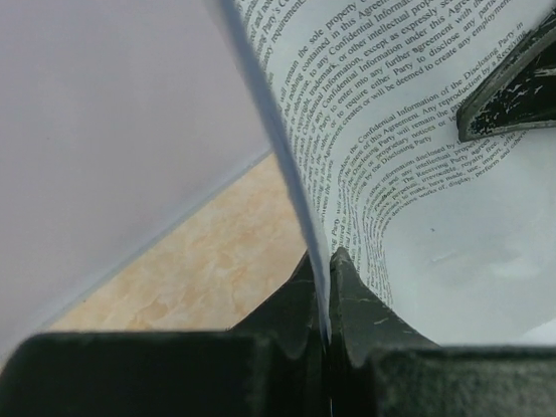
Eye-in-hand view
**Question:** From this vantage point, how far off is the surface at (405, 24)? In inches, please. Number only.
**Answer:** 5.7

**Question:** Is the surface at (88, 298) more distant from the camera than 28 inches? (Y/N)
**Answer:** N

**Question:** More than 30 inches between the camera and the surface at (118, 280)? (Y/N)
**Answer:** N

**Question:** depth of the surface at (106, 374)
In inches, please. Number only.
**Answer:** 1.3

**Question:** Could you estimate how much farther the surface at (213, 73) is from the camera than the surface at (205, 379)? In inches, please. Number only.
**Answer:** 20.6

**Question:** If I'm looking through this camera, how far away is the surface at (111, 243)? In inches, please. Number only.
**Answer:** 22.4

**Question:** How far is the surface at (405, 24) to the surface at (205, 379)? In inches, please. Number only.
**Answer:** 5.6

